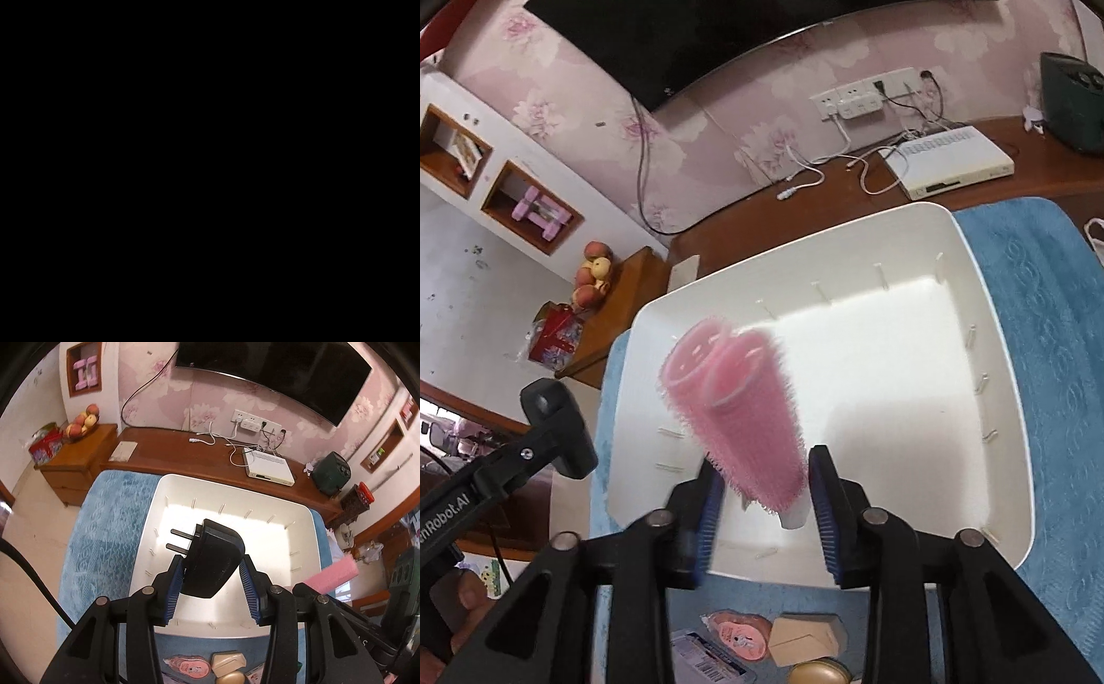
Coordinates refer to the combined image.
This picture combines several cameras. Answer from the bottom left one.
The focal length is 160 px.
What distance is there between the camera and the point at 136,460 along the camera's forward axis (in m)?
0.758

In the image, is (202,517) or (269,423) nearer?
(202,517)

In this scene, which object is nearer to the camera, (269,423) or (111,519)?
(111,519)

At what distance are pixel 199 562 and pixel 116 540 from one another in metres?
0.240

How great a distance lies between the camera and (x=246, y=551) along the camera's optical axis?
1.045ft

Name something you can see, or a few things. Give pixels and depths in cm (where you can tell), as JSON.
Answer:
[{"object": "pink hair rollers", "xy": [331, 575], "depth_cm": 12.0}, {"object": "beige block", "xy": [228, 660]}, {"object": "white tray", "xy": [313, 542], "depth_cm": 27.2}, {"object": "pink dispenser", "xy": [188, 667]}, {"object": "blue mat", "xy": [105, 526], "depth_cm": 27.6}]

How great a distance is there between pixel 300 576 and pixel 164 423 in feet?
3.559

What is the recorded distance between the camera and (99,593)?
0.216 m

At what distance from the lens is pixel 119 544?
0.269 metres

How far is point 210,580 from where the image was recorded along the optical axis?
4.44 inches

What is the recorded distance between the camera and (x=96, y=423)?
0.620 metres

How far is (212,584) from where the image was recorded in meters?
0.115

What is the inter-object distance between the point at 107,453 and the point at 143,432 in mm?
276

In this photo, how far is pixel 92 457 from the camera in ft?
1.948

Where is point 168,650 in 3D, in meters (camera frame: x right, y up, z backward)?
(-0.071, -0.225, -0.199)

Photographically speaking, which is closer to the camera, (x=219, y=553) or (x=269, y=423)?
(x=219, y=553)

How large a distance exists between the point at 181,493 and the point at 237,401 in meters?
0.812

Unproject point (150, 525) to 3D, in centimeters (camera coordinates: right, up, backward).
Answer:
(-9.2, -1.2, -23.7)
